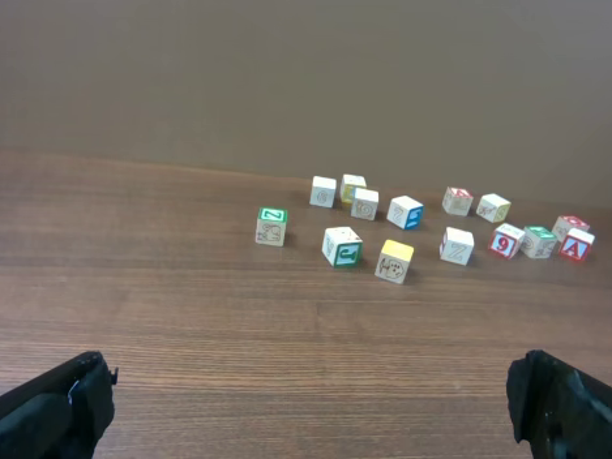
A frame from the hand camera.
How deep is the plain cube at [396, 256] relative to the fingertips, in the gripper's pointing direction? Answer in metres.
I'd say 0.296 metres.
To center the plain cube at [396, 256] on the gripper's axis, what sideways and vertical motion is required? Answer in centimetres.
To line the gripper up with the plain cube at [396, 256] in its own frame, it should move 7.9 centimetres to the right and 14.2 centimetres down.
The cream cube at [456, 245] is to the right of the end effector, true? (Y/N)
Y.
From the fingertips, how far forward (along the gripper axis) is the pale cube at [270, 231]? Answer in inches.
I'd say 13.1 inches.
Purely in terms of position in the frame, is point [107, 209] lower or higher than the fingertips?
Point [107, 209] is higher in the frame.
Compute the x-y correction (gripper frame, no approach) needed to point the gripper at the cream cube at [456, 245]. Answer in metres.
The gripper should go 0.156 metres to the right and 0.158 metres down.
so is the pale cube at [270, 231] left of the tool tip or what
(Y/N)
Y.
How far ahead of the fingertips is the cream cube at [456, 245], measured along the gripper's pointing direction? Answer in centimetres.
The cream cube at [456, 245]: 34.6 centimetres.
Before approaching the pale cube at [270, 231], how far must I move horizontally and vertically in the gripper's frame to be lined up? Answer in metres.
Aligning the claw with the pale cube at [270, 231] in the gripper's own frame takes 0.049 metres to the left and 0.133 metres down.
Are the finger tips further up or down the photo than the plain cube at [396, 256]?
In the photo, the finger tips appear further down.
